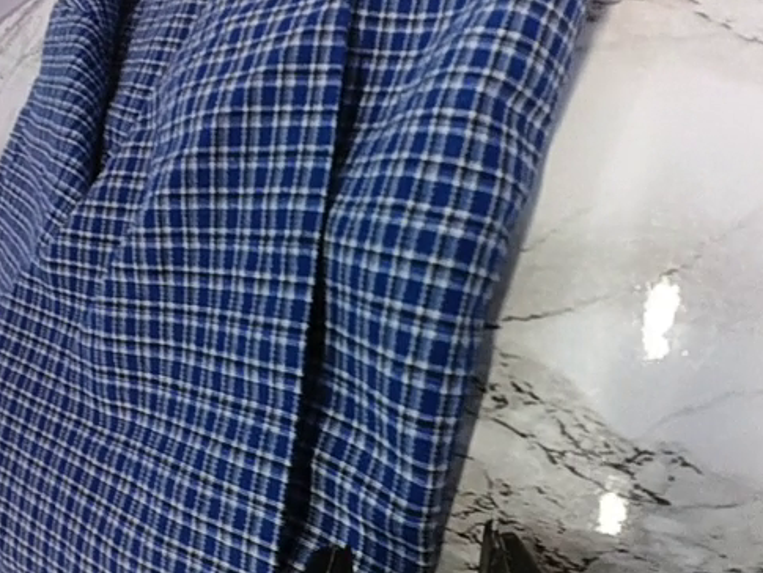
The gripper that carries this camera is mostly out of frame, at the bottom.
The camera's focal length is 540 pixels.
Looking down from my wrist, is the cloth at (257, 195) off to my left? Yes
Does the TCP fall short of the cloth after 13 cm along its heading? No
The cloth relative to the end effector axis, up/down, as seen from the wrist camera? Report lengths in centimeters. 5.5 cm up
